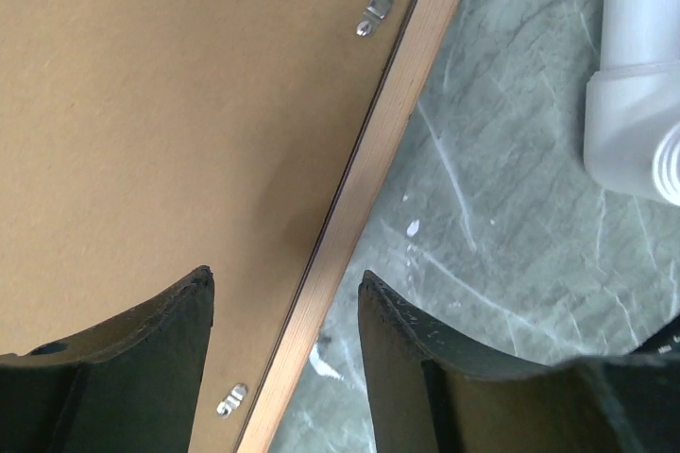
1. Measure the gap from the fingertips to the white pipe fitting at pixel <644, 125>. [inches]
Approximately 5.7 inches.
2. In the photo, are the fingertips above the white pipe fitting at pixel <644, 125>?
No.
